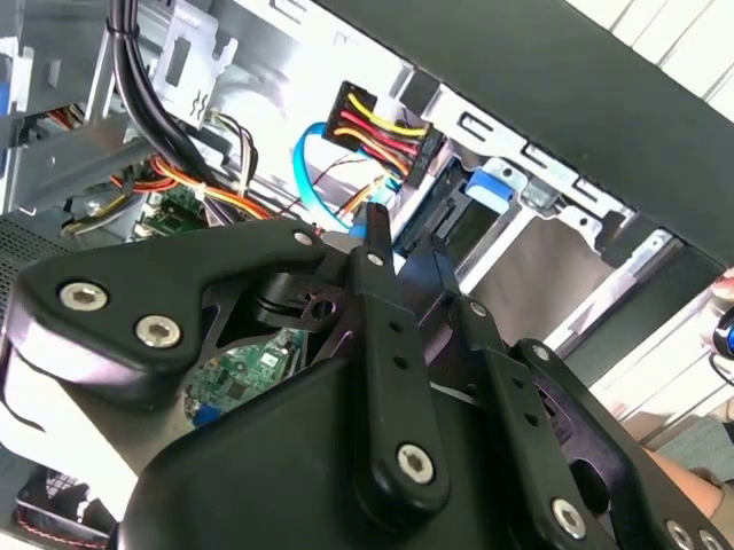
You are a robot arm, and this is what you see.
What distance separates the spot at <329, 53> from the camera in centimetres? Reply in plain English.
As far as I can tell, the spot at <329, 53> is 14 cm from the camera.
Range to the spot at <616, 462> in centimetres? Reply in plain English.
Looking through the camera, the spot at <616, 462> is about 9 cm away.
Where along the depth axis is the spot at <535, 203>, counting from the camera in centimetres? Reply in plain English.
In this image, the depth of the spot at <535, 203> is roughly 17 cm.
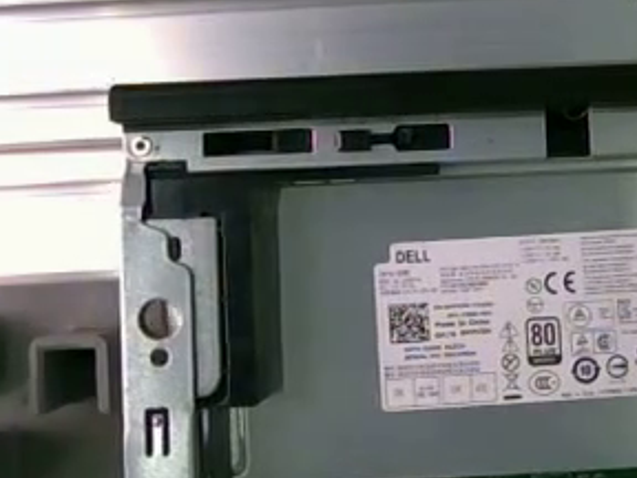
What distance separates the spot at <295, 430> from the camera in centimetres? Reply in plain English.
As far as I can tell, the spot at <295, 430> is 23 cm from the camera.
Range to the spot at <49, 359> in centimetres? Reply in plain English.
Looking through the camera, the spot at <49, 359> is about 35 cm away.
Where along the depth axis is the spot at <211, 352>, counting from the camera in centimetres? Reply in plain English.
In this image, the depth of the spot at <211, 352> is roughly 21 cm.
